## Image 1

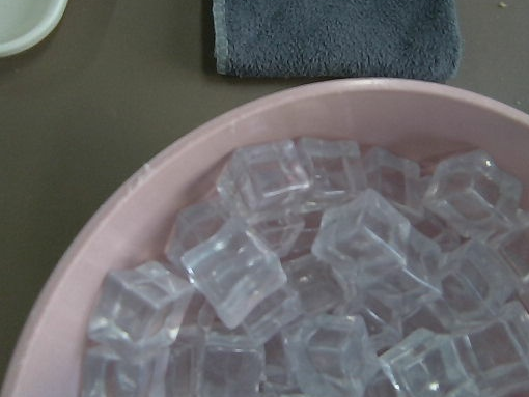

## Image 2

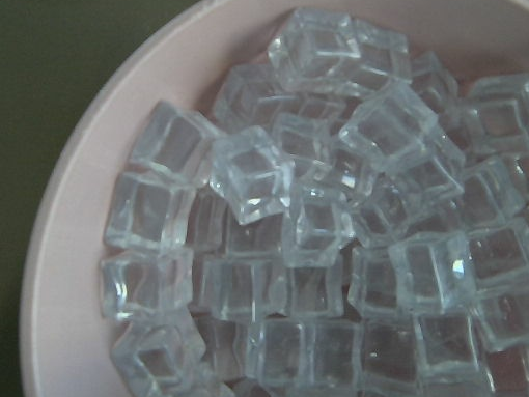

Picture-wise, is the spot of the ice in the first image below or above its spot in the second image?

below

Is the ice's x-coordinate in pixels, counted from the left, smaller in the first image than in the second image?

yes

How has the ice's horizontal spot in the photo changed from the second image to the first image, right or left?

left

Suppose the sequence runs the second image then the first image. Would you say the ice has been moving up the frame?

no

